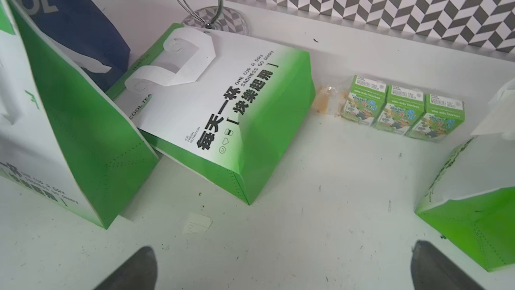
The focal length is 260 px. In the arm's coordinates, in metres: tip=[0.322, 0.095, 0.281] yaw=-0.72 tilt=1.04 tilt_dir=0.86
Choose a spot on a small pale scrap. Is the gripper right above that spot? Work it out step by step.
Small pale scrap: pixel (198, 224)
Where the gripper would land: (274, 282)
Gap right in the image ≈ -0.101 m
Gap up in the image ≈ 0.060 m
Image right, in the arm's axes = (cos(yaw), sin(yaw)) = (cos(-0.72), sin(-0.72)) = (0.752, -0.659)
Image up, in the arm's axes = (-sin(yaw), cos(yaw)) = (0.659, 0.752)
Move = gap right × image right + gap up × image up = -0.101 × (0.752, -0.659) + 0.060 × (0.659, 0.752) = (-0.036, 0.112) m
Goal = tip + move = (0.322, 0.095) + (-0.036, 0.112) = (0.286, 0.207) m
Length of the move = √((-0.036)² + 0.112²) = 0.118 m
Lined up (within 0.02 m)? 0.118 ≥ 0.02, so no
